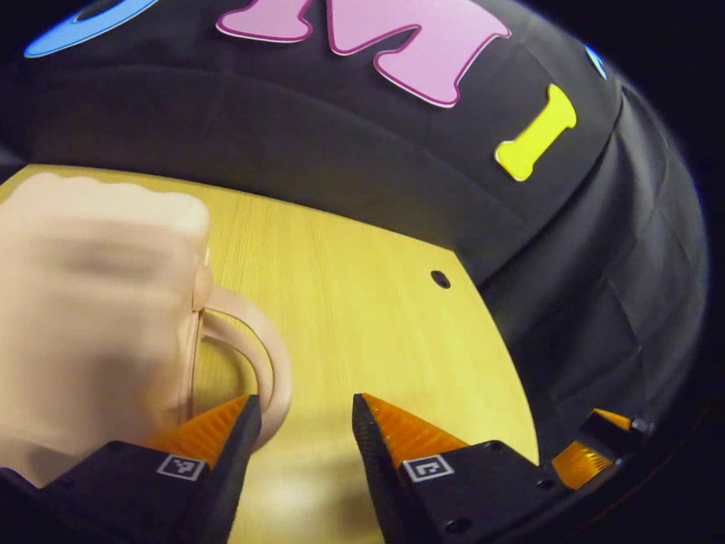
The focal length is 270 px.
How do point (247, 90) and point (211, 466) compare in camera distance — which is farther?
point (247, 90)

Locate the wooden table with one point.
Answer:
(358, 304)

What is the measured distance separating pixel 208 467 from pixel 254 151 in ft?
1.36

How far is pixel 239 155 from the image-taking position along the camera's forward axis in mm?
338

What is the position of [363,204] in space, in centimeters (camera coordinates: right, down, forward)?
(0.5, -13.4, 46.4)

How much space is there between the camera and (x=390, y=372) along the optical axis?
1.037 feet

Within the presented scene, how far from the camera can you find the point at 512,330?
0.68 meters

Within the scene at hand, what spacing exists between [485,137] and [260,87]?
0.35m

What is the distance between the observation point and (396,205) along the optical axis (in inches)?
18.73

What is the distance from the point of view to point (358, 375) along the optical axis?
0.29 meters

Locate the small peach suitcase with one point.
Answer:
[65, 323]

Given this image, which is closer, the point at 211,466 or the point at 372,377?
the point at 211,466

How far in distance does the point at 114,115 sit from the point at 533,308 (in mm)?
985

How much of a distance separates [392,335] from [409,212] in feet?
0.86

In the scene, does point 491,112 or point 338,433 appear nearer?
point 338,433

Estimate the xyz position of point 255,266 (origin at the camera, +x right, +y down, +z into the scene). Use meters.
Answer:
(-0.133, -0.008, 0.317)

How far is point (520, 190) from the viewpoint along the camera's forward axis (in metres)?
0.45

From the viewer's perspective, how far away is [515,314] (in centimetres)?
65.1

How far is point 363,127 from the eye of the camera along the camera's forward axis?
339 millimetres
